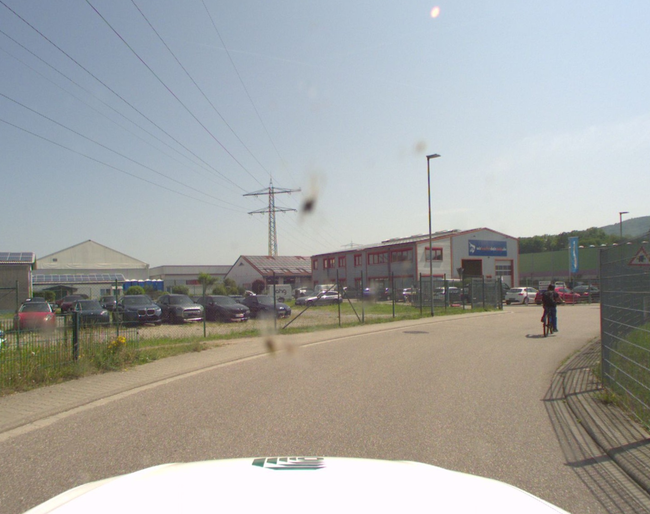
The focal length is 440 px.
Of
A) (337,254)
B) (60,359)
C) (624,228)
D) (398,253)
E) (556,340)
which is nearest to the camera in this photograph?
(60,359)

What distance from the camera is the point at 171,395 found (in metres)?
6.03

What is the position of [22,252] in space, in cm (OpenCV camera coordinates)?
(-2975, -50, 4042)

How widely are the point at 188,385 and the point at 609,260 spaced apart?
6.38 metres

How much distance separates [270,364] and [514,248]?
6178cm

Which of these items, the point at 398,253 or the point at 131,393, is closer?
the point at 131,393

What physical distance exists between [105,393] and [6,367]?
5.25 ft

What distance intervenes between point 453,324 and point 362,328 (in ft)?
14.2

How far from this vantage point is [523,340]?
13.1 meters

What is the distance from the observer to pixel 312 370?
8036 millimetres

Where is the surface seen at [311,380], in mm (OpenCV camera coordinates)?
(-258, 2035, 7218)

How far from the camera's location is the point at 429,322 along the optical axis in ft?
60.3

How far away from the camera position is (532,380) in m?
7.55

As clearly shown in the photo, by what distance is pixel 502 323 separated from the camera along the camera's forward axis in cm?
1840

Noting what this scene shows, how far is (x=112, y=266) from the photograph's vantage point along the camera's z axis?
76.0m

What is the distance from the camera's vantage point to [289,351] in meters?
10.4

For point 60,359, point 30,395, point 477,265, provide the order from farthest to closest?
point 477,265 → point 60,359 → point 30,395

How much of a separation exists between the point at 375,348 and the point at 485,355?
8.16 feet

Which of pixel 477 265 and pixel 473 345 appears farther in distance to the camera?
pixel 477 265

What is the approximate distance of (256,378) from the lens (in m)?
7.22

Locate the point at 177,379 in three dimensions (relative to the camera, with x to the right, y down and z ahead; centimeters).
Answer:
(-251, 204, 707)

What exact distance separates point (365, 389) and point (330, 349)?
164 inches

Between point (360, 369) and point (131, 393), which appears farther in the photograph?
point (360, 369)
